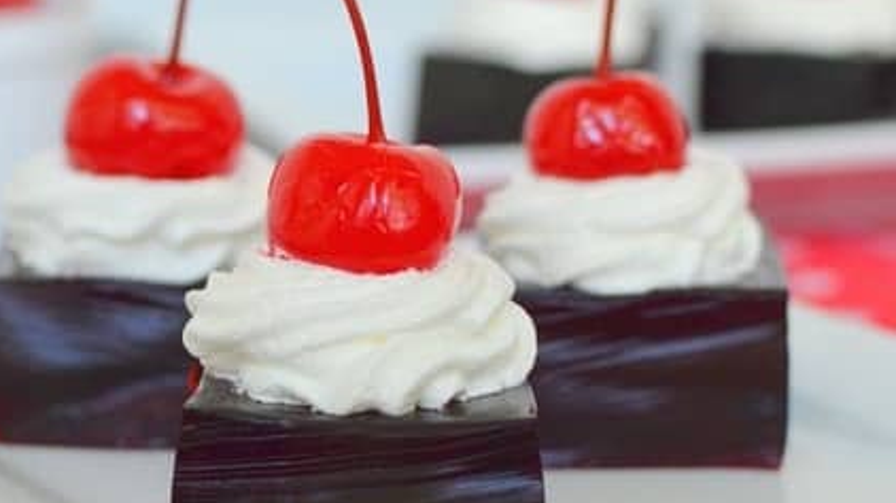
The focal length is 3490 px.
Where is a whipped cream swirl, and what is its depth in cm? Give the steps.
Pixel: (362, 332)
Edge pixels: (187, 327), (536, 340)
Apparent size = sqrt((536 - 187)**2 + (340 - 327)**2) = 349 px
Actual size ~ 3.6 cm
Distance = focal length * actual size / apparent size = 3490 * 3.6 / 349 = 36.0 cm
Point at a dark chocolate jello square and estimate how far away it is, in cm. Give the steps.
Pixel: (355, 499)
Edge pixels: (173, 499), (542, 499)
Apparent size = 542 - 173 = 369 px
Actual size ~ 3.8 cm
Distance = focal length * actual size / apparent size = 3490 * 3.8 / 369 = 35.9 cm
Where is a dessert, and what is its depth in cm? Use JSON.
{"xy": [353, 374], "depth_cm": 36.1}
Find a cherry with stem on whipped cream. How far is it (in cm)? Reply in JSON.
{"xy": [168, 88], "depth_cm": 41.8}
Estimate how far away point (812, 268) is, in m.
0.517
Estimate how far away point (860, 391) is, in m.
0.424
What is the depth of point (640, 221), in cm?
41.3
